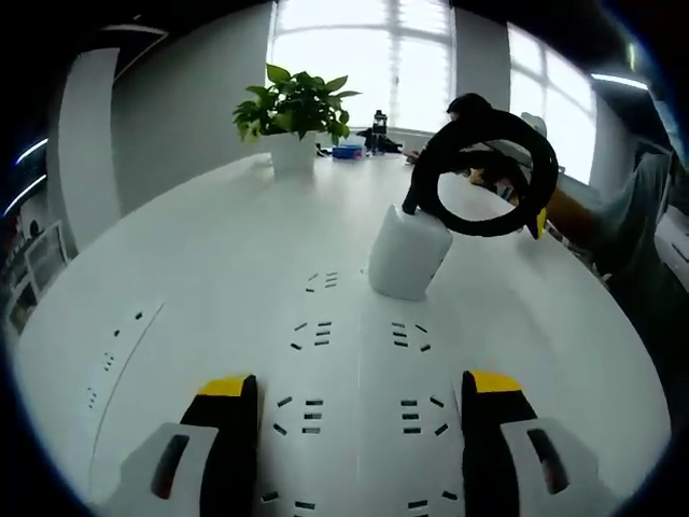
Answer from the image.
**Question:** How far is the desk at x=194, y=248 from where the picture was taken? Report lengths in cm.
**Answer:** About 24.0 centimetres

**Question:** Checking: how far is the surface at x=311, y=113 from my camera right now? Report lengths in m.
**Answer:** About 0.503 metres

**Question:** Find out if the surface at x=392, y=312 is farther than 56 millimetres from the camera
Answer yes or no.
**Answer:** Yes

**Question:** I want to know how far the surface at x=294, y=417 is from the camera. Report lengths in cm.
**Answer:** About 7.9 centimetres

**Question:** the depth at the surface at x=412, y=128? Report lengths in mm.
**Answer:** About 1802 millimetres

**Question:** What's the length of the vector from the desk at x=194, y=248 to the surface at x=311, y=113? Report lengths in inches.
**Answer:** About 19.0 inches

